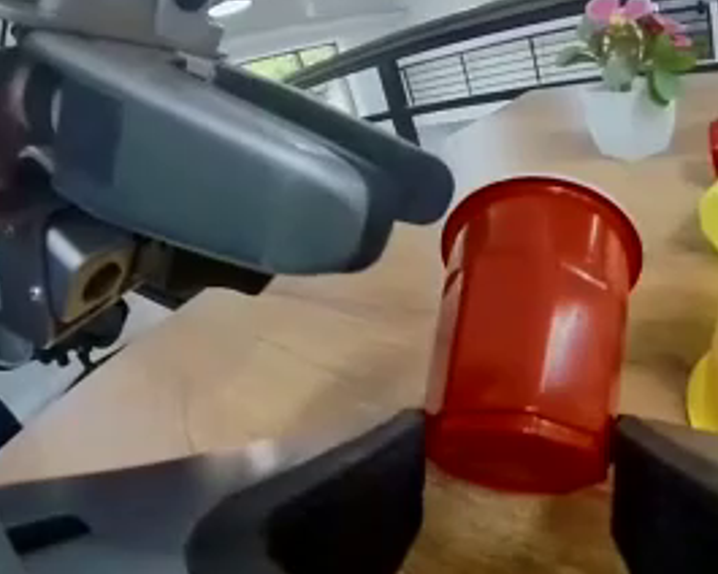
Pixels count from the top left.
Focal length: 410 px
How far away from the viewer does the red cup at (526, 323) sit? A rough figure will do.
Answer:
0.09 metres
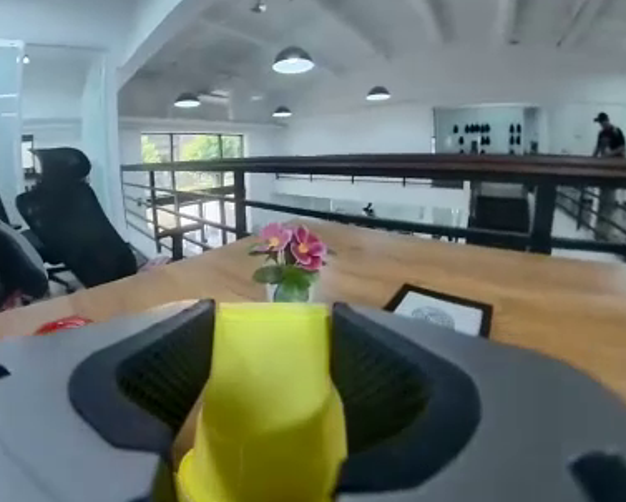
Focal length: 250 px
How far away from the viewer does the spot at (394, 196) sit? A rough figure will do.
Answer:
5.54 metres
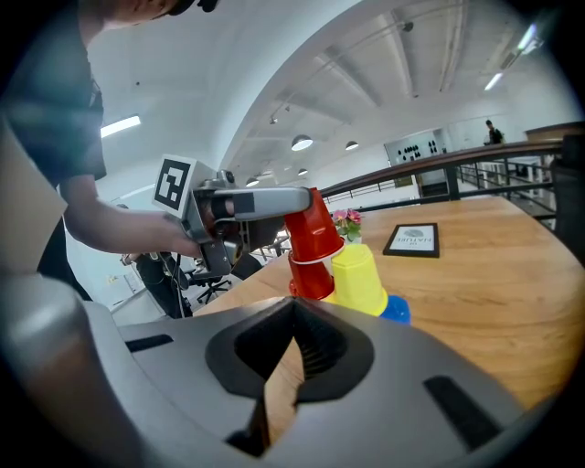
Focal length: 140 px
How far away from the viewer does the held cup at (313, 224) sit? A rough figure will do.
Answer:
0.15 metres
